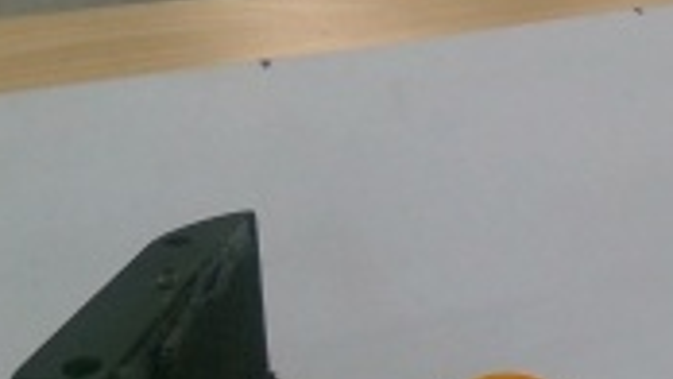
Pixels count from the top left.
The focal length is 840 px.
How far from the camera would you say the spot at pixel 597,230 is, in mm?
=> 312
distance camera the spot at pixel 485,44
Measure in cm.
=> 41.3
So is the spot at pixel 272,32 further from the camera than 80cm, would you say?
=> no
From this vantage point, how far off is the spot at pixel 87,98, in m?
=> 0.380
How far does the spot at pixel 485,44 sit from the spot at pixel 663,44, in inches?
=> 3.6
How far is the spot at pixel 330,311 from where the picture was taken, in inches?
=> 11.2
